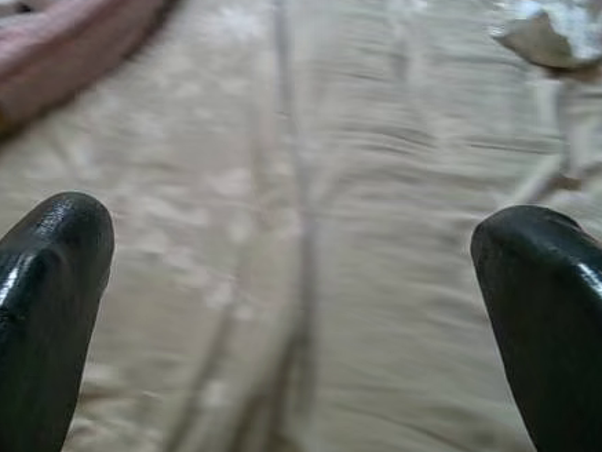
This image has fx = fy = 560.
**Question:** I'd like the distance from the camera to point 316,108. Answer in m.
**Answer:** Approx. 0.573 m.

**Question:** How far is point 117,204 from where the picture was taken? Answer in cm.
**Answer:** Approx. 46.8 cm.

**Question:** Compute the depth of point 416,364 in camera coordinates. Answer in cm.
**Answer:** Approx. 40.2 cm.

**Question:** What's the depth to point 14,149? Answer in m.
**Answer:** Approx. 0.490 m.

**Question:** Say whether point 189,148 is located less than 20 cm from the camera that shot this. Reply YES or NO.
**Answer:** NO.

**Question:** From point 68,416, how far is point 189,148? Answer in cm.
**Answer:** Approx. 45.6 cm.

